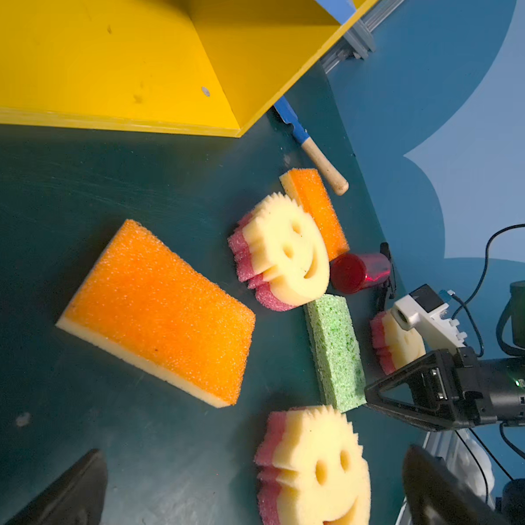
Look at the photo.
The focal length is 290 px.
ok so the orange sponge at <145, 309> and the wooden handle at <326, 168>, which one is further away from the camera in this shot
Farther: the wooden handle
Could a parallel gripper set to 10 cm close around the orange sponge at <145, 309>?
Yes.
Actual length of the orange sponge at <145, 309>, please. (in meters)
I'd guess 0.114 m.
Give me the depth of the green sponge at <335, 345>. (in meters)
Around 0.312 m.
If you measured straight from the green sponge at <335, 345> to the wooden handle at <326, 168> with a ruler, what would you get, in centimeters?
Best guess: 24.6 cm.
